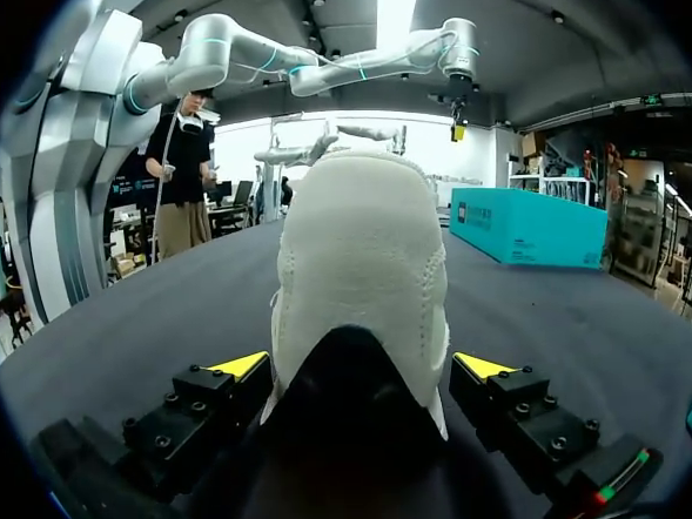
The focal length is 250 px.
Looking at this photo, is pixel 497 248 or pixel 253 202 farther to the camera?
pixel 253 202

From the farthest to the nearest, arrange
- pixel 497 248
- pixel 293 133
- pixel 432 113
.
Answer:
pixel 432 113 > pixel 293 133 > pixel 497 248

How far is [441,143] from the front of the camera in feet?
14.33

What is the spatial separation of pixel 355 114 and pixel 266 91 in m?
2.15

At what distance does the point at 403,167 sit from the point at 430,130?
5.27 m

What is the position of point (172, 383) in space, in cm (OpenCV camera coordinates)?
(-11.7, 7.9, 11.8)

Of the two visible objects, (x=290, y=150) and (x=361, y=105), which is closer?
(x=290, y=150)

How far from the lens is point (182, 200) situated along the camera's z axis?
1.23 m

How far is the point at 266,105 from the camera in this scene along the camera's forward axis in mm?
4469

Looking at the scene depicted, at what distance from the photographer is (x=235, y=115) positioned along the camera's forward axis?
456.5cm

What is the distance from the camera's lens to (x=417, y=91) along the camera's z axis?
4081mm

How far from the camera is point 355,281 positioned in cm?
6.1

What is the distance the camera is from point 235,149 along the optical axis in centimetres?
487.1

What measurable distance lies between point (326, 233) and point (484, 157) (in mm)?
5553

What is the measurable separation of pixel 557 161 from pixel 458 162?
2.21m

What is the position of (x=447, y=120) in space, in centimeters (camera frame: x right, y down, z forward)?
(202.0, -289.7, 419.9)

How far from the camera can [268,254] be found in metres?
0.43

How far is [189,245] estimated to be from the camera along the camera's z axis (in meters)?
1.32

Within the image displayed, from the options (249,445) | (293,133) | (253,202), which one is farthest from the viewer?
(253,202)

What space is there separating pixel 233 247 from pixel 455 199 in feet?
1.97

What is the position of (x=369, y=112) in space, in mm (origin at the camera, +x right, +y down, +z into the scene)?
(425, -2976, 4333)

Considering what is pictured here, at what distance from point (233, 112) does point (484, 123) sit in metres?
5.57

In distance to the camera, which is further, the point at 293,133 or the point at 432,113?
the point at 432,113
